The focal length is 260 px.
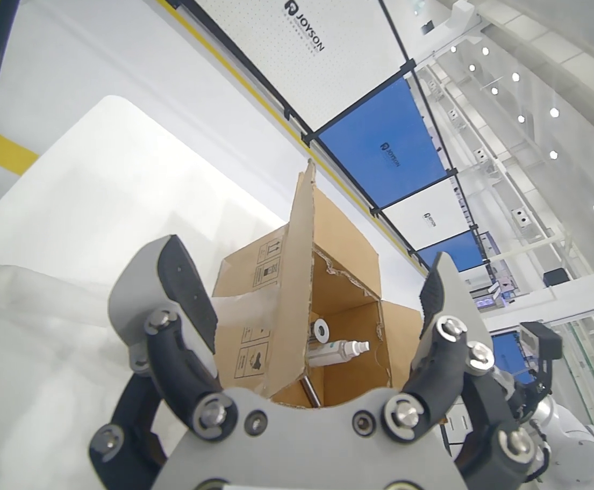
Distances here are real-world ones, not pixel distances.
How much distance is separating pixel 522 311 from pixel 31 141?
21.537 feet

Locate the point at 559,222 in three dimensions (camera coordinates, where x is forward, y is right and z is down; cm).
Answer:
(502.6, 572.8, -48.3)

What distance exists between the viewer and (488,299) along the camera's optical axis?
4956 mm

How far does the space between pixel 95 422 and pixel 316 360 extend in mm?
352

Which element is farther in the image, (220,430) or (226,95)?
(226,95)

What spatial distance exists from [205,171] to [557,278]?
652.4cm

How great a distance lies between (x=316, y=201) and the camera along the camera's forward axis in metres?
0.46

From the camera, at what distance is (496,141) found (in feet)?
19.68

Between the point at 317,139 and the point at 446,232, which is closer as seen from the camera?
the point at 317,139

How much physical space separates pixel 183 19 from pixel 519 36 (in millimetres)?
6568

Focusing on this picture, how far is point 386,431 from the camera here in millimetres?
57

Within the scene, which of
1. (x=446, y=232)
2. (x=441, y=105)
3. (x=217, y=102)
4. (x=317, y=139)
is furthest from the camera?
(x=441, y=105)

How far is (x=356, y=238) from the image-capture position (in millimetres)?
547

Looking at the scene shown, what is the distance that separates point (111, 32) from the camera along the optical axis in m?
1.21

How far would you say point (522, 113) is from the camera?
549.0 centimetres

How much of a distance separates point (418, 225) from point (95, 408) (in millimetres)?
3874

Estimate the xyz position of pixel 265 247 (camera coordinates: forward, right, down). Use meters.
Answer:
(0.368, -0.044, 0.003)

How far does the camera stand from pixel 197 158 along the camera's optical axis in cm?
51.5

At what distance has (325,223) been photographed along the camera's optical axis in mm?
464

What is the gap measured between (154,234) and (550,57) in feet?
23.00

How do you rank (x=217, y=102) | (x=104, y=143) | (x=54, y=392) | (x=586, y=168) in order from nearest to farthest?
(x=54, y=392), (x=104, y=143), (x=217, y=102), (x=586, y=168)

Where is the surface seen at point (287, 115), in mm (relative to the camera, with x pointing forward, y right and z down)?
(2403, -92, -1224)
